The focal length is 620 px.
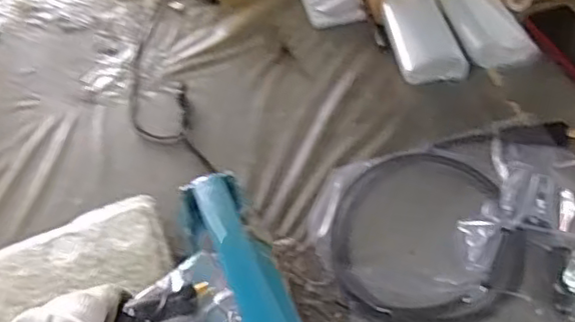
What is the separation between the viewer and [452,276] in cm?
60.1

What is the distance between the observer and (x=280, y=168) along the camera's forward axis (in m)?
0.716

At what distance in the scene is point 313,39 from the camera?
33.84 inches

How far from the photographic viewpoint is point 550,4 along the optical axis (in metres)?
0.877

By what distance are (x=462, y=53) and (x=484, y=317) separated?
36.1 cm

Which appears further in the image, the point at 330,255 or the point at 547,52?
the point at 547,52

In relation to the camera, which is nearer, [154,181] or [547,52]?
[154,181]

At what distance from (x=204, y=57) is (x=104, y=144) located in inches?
7.17

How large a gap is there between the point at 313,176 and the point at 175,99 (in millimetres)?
218

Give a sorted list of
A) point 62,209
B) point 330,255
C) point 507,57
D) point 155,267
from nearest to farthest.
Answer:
point 155,267
point 330,255
point 62,209
point 507,57

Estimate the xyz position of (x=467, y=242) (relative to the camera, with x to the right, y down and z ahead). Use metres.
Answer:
(0.181, 0.082, 0.620)

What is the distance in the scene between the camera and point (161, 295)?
506 mm

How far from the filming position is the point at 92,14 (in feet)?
3.052

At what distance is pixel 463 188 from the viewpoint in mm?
666

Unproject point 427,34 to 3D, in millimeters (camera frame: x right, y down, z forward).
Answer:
(191, -173, 821)

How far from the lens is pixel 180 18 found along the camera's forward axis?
911 millimetres

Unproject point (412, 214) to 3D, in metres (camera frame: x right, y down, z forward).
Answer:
(0.133, 0.056, 0.657)

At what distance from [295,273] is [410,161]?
190 mm

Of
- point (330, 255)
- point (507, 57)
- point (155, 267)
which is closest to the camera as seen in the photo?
point (155, 267)

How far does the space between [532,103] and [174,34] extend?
50.1 centimetres

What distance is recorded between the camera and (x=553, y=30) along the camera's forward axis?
1073 mm

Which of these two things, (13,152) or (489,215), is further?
(13,152)

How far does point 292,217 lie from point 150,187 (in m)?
0.172
